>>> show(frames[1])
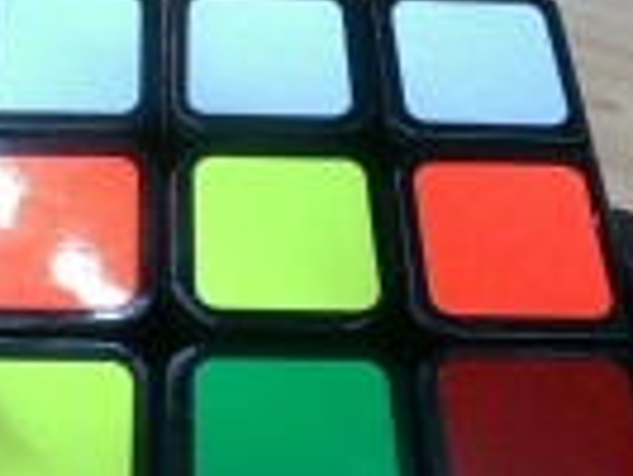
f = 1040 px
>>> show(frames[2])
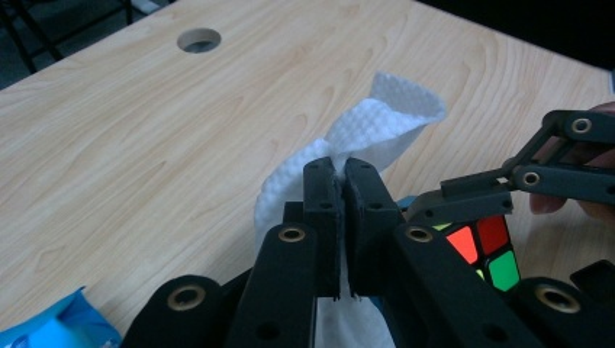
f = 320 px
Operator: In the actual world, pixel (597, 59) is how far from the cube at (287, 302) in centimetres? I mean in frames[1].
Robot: approx. 21.6 centimeters
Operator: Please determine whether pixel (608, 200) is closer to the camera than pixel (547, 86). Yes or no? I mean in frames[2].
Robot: yes
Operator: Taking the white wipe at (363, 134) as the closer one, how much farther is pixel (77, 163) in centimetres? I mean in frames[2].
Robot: approx. 13.1 centimeters
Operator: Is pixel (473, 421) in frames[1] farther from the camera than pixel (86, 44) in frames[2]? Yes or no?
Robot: no
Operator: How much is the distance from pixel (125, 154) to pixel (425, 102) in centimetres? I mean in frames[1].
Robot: approx. 2.4 centimeters
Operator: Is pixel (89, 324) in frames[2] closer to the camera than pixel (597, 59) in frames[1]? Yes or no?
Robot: yes
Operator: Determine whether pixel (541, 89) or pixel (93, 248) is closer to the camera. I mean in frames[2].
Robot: pixel (93, 248)
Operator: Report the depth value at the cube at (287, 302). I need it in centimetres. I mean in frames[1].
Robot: approx. 7.3 centimeters
